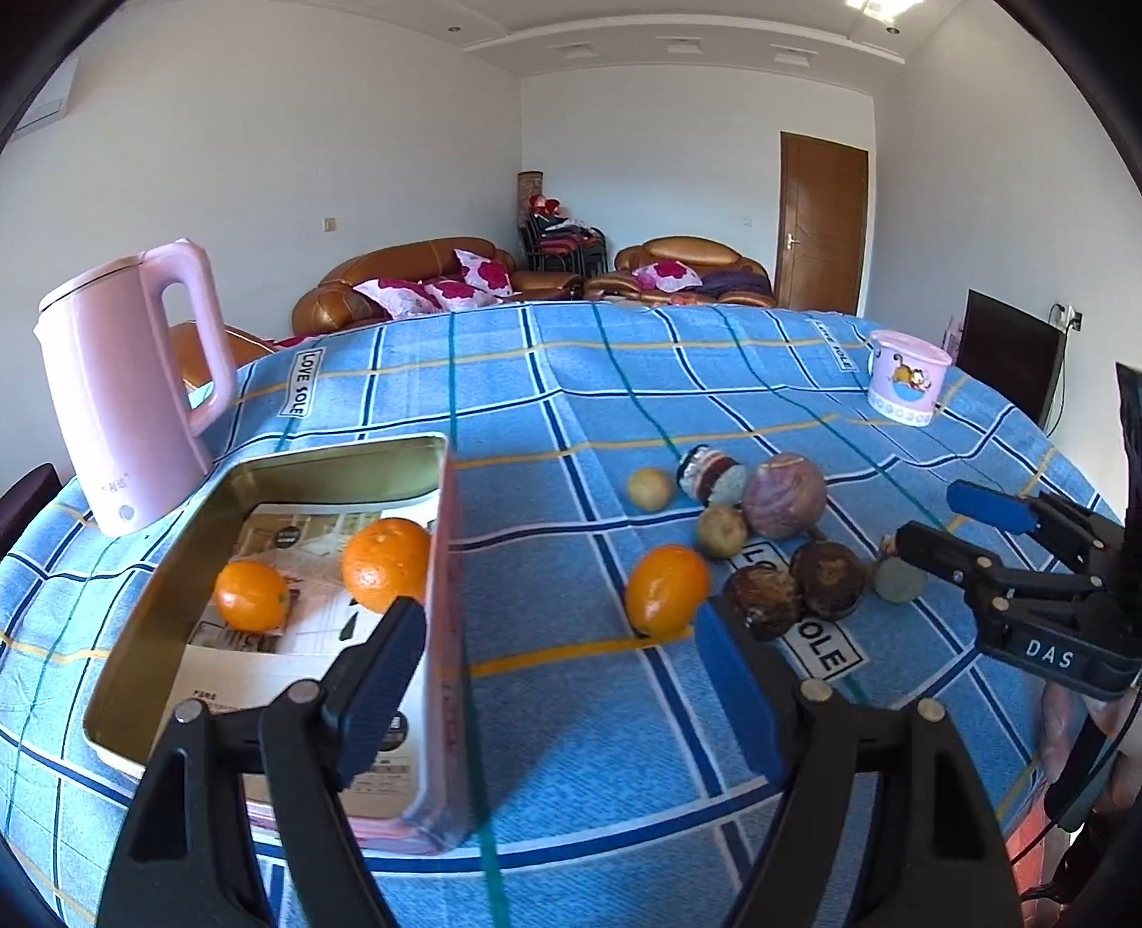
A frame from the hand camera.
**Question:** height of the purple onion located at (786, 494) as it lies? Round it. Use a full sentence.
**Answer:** In this pose, the height of the purple onion located at (786, 494) is 4 cm.

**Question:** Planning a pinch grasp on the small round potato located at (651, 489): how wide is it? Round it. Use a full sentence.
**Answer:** The physical width of the small round potato located at (651, 489) comes out to 3 cm.

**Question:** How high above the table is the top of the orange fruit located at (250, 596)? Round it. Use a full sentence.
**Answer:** Measured up from the table, the highest point of the orange fruit located at (250, 596) is at 3 cm.

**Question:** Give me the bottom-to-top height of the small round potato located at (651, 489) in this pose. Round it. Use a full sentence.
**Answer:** The small round potato located at (651, 489) rises 2 cm from the table.

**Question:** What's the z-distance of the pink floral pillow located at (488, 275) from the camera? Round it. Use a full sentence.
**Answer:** The distance from the camera to the pink floral pillow located at (488, 275) is 281 cm.

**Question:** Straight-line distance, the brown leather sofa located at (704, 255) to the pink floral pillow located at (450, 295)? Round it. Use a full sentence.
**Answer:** The vector from the brown leather sofa located at (704, 255) to the pink floral pillow located at (450, 295) has a length of 226 cm.

